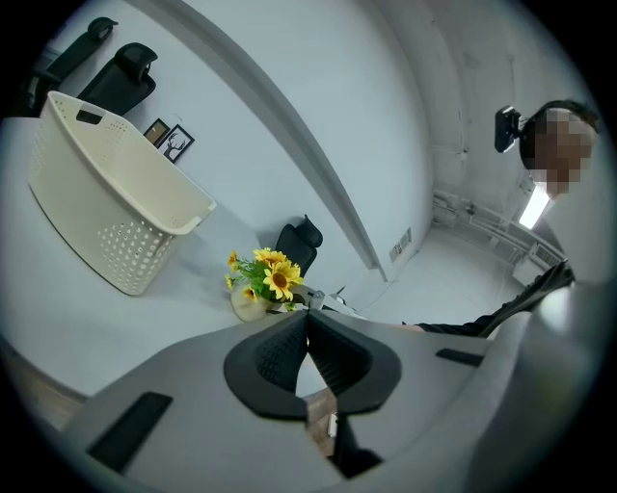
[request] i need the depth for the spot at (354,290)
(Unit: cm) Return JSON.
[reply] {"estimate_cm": 210.1}
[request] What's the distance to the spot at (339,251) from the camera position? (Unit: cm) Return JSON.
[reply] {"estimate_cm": 154.4}
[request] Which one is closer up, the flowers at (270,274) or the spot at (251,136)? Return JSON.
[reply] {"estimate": "flowers at (270,274)"}
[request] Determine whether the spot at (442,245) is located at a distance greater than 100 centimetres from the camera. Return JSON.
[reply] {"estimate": true}
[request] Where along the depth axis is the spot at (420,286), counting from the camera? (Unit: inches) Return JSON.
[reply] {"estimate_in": 75.3}
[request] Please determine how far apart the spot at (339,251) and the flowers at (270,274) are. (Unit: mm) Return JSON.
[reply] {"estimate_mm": 1330}
